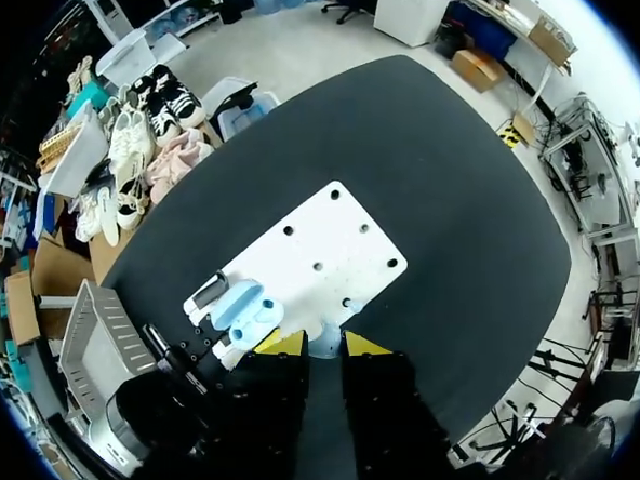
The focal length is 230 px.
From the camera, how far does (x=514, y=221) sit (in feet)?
1.030

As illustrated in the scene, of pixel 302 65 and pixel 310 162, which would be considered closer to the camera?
pixel 310 162

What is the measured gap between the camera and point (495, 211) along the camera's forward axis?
0.317m

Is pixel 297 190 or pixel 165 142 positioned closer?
pixel 297 190

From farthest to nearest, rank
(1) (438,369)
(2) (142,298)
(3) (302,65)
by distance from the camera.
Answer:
(3) (302,65) > (2) (142,298) > (1) (438,369)

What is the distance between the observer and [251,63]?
1.344 metres

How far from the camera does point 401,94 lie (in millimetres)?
357

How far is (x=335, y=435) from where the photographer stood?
0.851 ft

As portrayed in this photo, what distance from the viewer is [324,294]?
0.950 ft

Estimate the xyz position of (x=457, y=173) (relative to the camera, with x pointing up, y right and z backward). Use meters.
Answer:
(0.116, 0.235, -0.327)

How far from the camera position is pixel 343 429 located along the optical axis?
0.857 feet

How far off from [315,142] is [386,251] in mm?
200

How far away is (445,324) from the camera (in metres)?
0.288

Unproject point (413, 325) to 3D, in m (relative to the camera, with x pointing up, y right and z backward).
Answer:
(-0.122, 0.133, -0.289)

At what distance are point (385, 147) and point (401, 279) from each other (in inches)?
8.16

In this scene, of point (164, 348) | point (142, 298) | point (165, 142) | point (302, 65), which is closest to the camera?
point (164, 348)

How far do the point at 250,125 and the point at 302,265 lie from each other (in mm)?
257

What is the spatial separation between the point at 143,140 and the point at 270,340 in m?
0.834

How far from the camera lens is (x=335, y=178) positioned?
1.068ft

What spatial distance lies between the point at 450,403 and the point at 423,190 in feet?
1.189

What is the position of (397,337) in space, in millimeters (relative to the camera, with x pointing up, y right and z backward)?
(-138, 108, -287)

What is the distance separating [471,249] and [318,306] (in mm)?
256

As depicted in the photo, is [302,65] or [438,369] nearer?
[438,369]
